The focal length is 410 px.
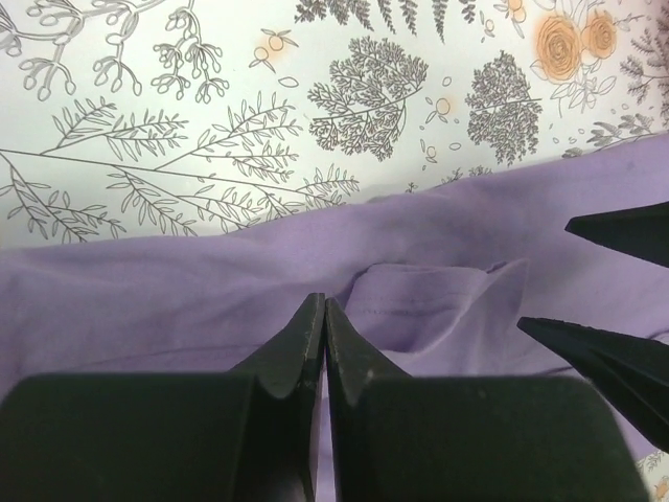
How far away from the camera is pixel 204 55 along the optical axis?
6.81 inches

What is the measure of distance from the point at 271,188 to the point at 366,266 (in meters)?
0.058

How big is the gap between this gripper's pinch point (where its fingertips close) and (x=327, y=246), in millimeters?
44

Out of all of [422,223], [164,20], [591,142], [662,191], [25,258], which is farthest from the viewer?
[662,191]

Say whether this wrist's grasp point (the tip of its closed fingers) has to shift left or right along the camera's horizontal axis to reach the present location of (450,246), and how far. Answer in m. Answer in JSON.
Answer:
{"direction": "right", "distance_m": 0.067}

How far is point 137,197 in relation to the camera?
0.551 feet

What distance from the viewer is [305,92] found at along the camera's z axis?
0.629ft

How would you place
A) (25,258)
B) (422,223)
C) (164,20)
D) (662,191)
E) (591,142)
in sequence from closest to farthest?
(25,258) → (164,20) → (422,223) → (591,142) → (662,191)

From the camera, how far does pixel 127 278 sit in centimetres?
16.0

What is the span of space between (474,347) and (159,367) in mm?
155

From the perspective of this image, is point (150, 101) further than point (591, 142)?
No

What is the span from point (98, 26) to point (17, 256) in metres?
0.093

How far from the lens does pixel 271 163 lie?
0.618ft

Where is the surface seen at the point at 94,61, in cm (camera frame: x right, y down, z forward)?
(-9.0, -7.5, 15.8)

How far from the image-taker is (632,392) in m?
0.170

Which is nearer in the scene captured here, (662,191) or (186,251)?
(186,251)

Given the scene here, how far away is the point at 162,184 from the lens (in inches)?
6.75

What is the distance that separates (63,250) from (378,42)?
0.171m

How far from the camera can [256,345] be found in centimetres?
18.8

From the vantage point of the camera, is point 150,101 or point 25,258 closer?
point 25,258

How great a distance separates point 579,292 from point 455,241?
0.125 metres

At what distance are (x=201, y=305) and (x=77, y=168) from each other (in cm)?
7.2

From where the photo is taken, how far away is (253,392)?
0.115 ft

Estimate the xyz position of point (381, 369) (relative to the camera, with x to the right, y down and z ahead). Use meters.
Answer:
(0.011, 0.023, 0.081)

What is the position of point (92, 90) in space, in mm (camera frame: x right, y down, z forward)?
(-91, -64, 158)

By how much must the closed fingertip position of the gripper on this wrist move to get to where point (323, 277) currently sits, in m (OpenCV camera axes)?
(0.000, -0.008, 0.038)

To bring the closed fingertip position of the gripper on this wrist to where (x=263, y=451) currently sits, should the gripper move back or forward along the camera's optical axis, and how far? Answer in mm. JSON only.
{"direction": "back", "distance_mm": 108}
